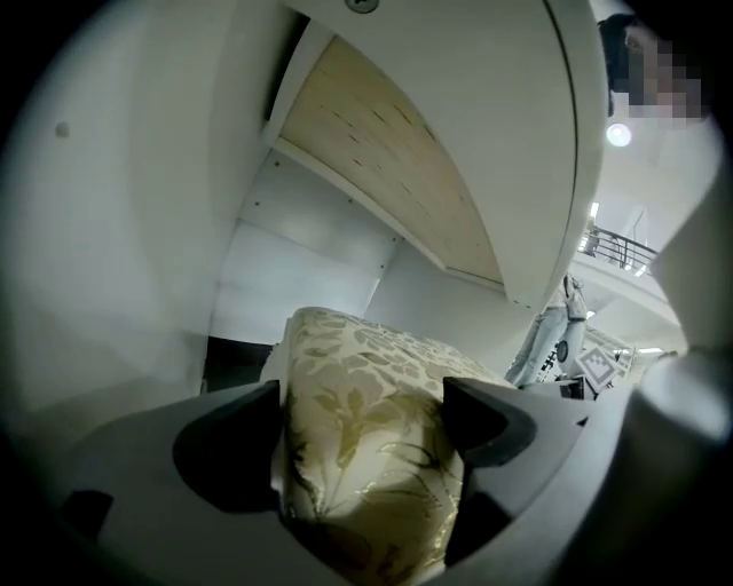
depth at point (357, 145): 0.16 m.
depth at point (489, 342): 0.40 m.
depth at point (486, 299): 0.43 m.
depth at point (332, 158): 0.20 m.
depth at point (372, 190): 0.25 m.
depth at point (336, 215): 0.54 m.
